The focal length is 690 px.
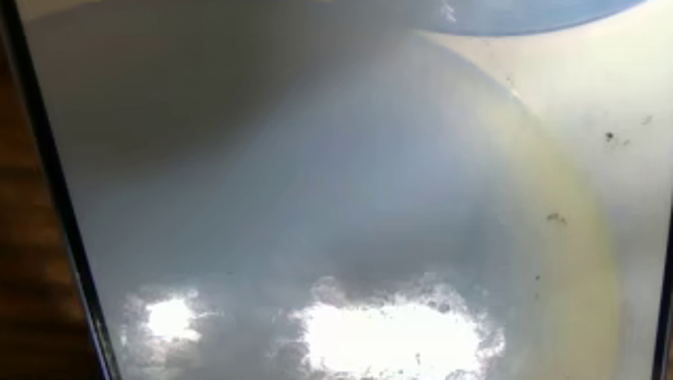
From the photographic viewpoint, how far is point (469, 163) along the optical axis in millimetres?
81

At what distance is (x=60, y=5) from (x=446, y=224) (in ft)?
0.160

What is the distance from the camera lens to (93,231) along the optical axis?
0.086 meters

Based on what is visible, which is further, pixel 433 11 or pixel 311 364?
pixel 311 364

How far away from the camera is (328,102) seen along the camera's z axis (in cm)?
7.8

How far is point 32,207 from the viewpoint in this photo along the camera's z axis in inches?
3.47

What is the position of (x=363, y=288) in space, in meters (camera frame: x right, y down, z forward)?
(0.004, 0.013, 0.089)

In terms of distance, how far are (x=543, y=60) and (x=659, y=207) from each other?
2.7 cm

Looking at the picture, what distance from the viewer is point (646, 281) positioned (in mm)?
91

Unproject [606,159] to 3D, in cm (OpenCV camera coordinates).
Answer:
(3.4, -0.4, 8.2)

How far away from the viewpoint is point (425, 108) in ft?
0.256

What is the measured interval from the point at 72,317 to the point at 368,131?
0.047 metres

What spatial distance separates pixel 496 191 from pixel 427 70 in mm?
18

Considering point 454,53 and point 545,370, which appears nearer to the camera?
point 454,53

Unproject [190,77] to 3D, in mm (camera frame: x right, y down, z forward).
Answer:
(-15, -12, 77)

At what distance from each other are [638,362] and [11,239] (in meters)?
0.087

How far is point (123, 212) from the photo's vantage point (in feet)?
0.277

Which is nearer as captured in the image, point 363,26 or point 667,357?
point 363,26

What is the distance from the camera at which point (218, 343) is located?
0.093 m

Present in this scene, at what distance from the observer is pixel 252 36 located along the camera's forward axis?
7.5cm
